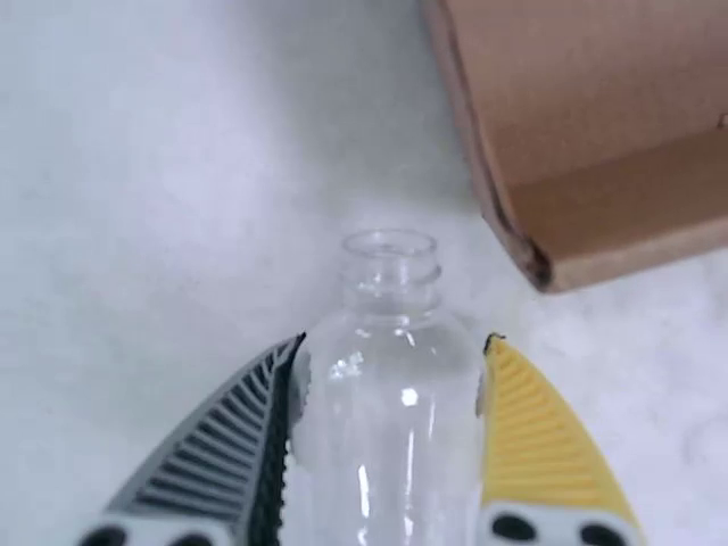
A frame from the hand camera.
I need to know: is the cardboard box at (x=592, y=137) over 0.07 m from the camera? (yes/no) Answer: yes
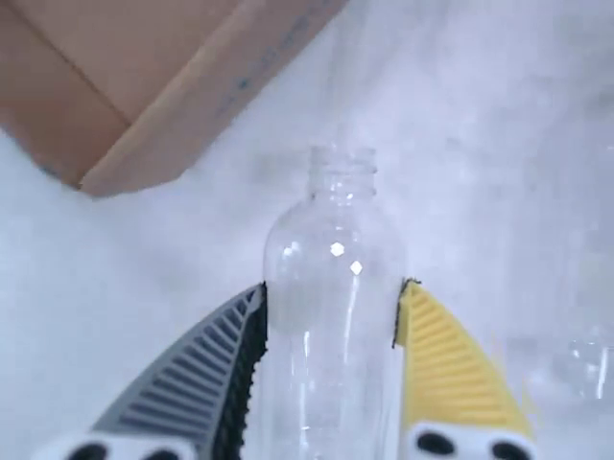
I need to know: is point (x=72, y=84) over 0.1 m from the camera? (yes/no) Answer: yes
